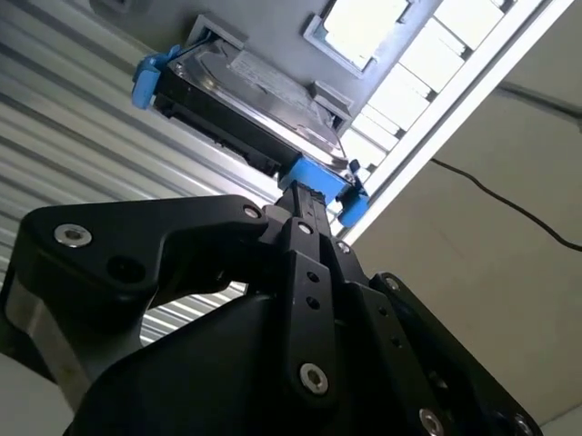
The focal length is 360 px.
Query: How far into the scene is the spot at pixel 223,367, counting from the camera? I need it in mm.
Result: 64
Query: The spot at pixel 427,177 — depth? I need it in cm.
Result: 123.0
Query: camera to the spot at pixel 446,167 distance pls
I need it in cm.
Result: 120.8
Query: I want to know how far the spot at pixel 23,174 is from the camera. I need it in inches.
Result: 13.2
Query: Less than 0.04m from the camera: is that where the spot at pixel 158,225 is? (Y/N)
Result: N
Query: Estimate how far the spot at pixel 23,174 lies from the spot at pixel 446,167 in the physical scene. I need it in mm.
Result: 1175
